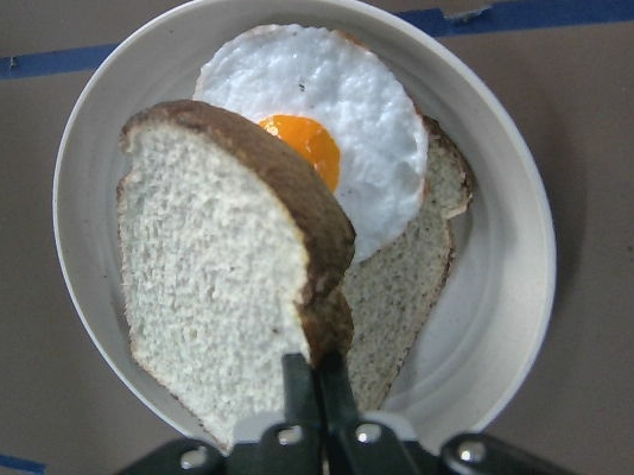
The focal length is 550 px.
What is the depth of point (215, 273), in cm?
16.9
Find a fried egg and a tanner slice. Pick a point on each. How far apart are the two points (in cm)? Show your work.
Fried egg: at (328, 137), depth ≈ 18.9 cm
Tanner slice: at (411, 285), depth ≈ 20.3 cm
Offset in the image plane ≈ 6.2 cm
Depth offset = 20.3 - 18.9 = 1.4 cm
Total distance = √(offset in the image plane² + depth offset²) = √(6.2² + 1.4²) = 6.4 cm
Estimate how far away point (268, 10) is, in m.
0.190
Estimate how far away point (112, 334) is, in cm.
25.3
